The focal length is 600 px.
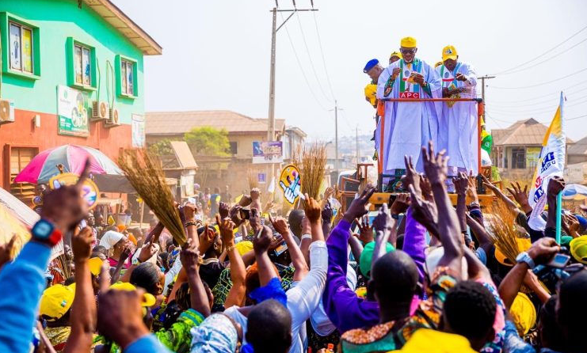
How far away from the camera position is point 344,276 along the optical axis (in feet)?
12.2

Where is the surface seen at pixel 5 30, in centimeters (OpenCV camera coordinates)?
(-757, -385, 1592)

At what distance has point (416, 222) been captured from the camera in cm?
371

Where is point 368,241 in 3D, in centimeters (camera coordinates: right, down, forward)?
(59, 51, 475)

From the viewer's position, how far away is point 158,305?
3919 millimetres

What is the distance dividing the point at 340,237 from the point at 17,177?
42.5 feet

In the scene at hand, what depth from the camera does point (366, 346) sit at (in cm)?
275

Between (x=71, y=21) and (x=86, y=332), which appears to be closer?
(x=86, y=332)

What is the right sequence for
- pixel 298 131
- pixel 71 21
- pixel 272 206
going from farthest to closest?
pixel 298 131
pixel 71 21
pixel 272 206

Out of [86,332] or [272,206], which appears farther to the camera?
[272,206]

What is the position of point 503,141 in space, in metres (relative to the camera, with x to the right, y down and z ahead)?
(18.12, -3.04, 52.15)

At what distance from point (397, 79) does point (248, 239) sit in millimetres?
4108

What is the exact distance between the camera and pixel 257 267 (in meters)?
3.80

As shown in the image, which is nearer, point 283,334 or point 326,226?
point 283,334

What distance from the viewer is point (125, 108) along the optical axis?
23383 mm

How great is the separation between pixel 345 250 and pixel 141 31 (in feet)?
71.2

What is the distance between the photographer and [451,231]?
2927mm

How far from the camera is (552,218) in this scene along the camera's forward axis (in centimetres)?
474

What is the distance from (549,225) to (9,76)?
15.3 meters

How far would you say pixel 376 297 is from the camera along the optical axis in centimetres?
284

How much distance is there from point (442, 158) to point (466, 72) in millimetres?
6870

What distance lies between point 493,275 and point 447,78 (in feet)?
17.0

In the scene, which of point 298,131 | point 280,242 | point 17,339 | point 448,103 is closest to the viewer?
point 17,339
